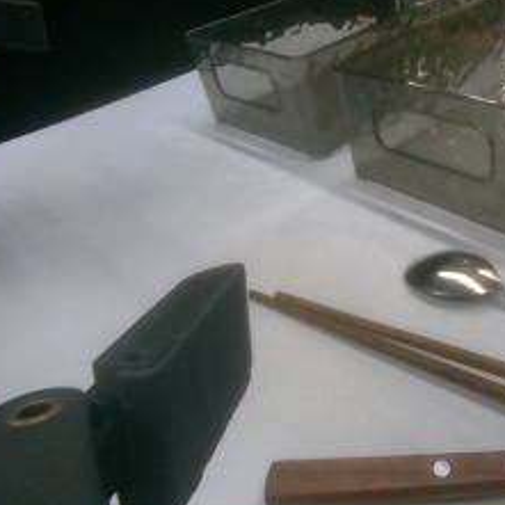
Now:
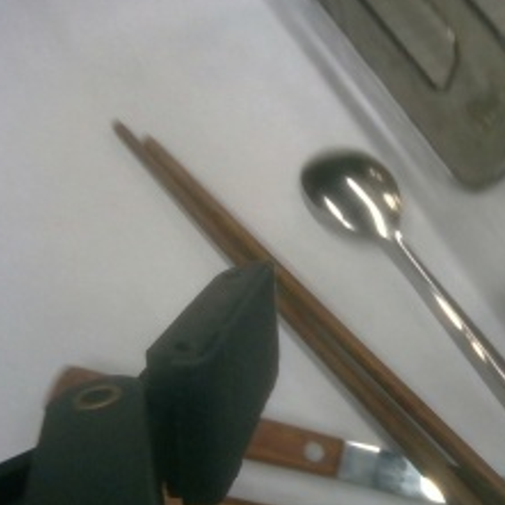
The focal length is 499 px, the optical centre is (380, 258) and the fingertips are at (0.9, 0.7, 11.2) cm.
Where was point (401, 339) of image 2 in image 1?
out of view
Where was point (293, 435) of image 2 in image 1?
[496, 456]
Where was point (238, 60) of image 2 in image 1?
[324, 229]
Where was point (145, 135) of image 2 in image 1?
[275, 292]
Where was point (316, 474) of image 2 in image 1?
out of view
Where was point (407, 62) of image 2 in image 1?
[455, 175]
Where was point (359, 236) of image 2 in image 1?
[471, 304]
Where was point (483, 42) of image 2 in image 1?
out of view
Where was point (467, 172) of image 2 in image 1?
out of view
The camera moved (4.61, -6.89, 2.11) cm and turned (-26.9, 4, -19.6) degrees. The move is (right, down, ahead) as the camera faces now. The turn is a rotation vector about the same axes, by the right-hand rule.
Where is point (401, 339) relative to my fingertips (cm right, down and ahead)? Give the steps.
Same point in image 1: out of view, so can't triangulate
Depth by eye: about 19.7 cm
Right of the camera = (x - centre x) * depth / focal length = (401 - 380) * 19.7 / 499 = 0.8 cm
Down from the camera = (y - centre y) * depth / focal length = (339 - 258) * 19.7 / 499 = 3.2 cm
Offset = (right, down, depth) - fingertips = (0.8, 3.2, 19.7) - (0.9, 0.7, 11.2) = (-0.1, 2.5, 8.5) cm
Is that point where the fingertips would close? no
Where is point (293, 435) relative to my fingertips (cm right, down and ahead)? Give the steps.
Same point in image 1: (496, 456)
Lens distortion: small
Without the rotation = (496, 456) rotated by (26.9, -4, 19.6) degrees = (424, 234)
Shift in y = 234 - 435 = -201 px
Pixels from centre = 234 - 258 = -24 px
Depth = (focal length * move down - pixels from centre * move ahead) / shift = (499 * (-6.89) - (-24) * 2.11) / (-201) = (-3438.11 - (-50.64)) / (-201) = -3387.47 / (-201) = 16.9 cm
Right of the camera = (x - centre x) * depth / focal length = (293 - 380) * 16.9 / 499 = -2.9 cm
Down from the camera = (y - centre y) * depth / focal length = (435 - 258) * 16.9 / 499 = 6.0 cm
Offset = (right, down, depth) - fingertips = (-2.9, 6.0, 16.9) - (0.9, 0.7, 11.2) = (-3.8, 5.3, 5.7) cm
Is that point where the fingertips would close? no
